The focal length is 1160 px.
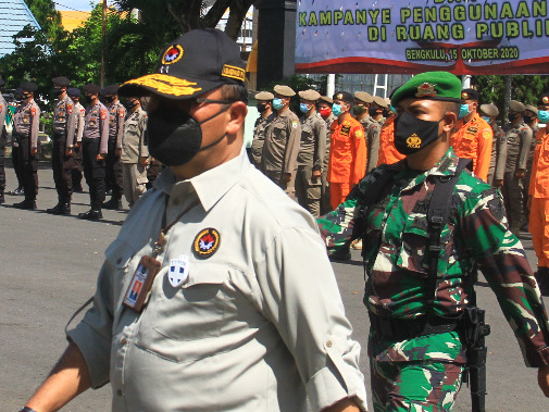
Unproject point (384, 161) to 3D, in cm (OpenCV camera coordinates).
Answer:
(163, -66, 1726)

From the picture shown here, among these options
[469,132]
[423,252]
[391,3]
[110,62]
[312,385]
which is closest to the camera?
[312,385]

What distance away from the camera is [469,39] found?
16.7m

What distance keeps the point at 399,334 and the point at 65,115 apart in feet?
46.4

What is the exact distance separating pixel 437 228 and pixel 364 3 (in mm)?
14493

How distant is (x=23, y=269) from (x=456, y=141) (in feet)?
17.8

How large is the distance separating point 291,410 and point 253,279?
1.16ft

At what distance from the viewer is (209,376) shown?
2624 millimetres

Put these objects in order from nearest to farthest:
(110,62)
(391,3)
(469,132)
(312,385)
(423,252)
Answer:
(312,385) → (423,252) → (469,132) → (391,3) → (110,62)

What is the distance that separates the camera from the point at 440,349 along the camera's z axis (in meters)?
3.92

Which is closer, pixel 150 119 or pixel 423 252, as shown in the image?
pixel 150 119

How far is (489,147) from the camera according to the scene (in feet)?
46.0

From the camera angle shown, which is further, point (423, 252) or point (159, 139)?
point (423, 252)

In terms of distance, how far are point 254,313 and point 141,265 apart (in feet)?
1.00

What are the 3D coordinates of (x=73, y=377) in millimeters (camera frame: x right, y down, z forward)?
(-504, 430, 2910)

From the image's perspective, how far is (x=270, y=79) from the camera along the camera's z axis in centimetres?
3456

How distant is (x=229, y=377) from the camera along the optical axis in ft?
8.64

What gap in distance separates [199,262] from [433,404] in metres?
1.51

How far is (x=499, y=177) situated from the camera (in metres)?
15.1

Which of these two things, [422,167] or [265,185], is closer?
[265,185]

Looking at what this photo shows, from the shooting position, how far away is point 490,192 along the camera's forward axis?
13.2 ft

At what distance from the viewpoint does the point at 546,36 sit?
15726 millimetres

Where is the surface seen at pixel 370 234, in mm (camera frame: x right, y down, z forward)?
(330, 97, 4032)
